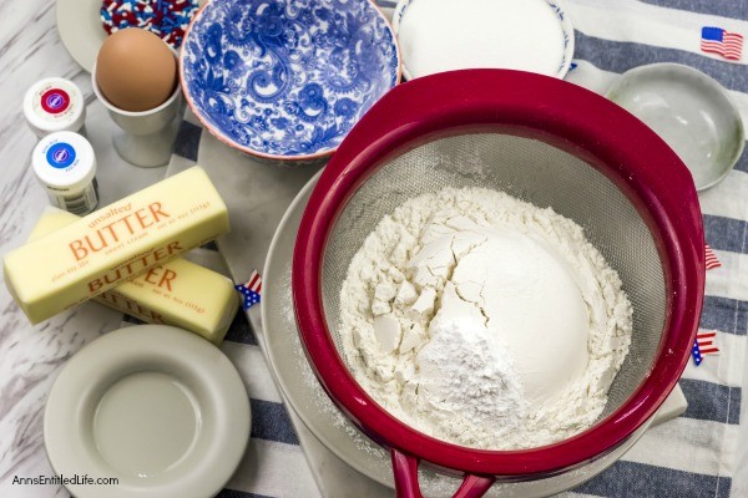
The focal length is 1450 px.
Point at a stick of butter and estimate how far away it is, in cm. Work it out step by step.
Pixel: (166, 289)
Endpoints: (34, 229), (231, 321)
Span in the image = √((231 − 34)² + (321 − 229)²) = 217 px
Physical span ≈ 11.6 cm
Depth = focal length × physical span / span in the image = 1450 × 11.6 / 217 = 77.5 cm
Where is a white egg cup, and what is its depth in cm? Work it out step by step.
Pixel: (143, 130)
Endpoints: (91, 84), (172, 150)
Span in the image = √((172 − 91)² + (150 − 84)²) = 104 px
Physical span ≈ 5.9 cm
Depth = focal length × physical span / span in the image = 1450 × 5.9 / 104 = 82.3 cm
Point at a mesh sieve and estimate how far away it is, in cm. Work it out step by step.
Pixel: (535, 171)
Endpoints: (311, 197), (703, 279)
Span in the image = √((703 − 311)² + (279 − 197)²) = 400 px
Physical span ≈ 19.8 cm
Depth = focal length × physical span / span in the image = 1450 × 19.8 / 400 = 71.8 cm
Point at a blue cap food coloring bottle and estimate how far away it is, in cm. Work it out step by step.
Pixel: (67, 171)
Endpoints: (51, 133), (84, 213)
Span in the image = √((84 − 51)² + (213 − 133)²) = 87 px
Physical span ≈ 4.6 cm
Depth = focal length × physical span / span in the image = 1450 × 4.6 / 87 = 76.7 cm
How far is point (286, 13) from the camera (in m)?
0.85
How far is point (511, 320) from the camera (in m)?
0.69
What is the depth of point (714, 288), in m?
0.82
